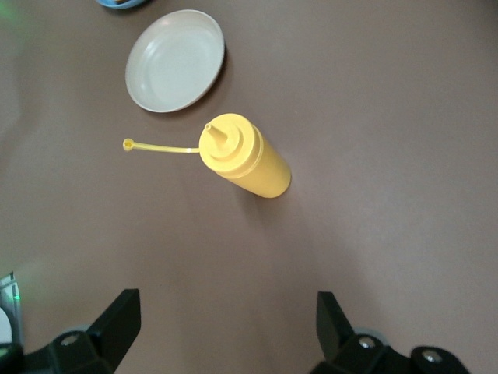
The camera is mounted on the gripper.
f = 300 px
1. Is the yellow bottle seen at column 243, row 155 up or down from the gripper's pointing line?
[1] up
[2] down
1
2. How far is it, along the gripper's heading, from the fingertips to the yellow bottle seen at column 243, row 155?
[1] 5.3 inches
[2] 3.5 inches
1
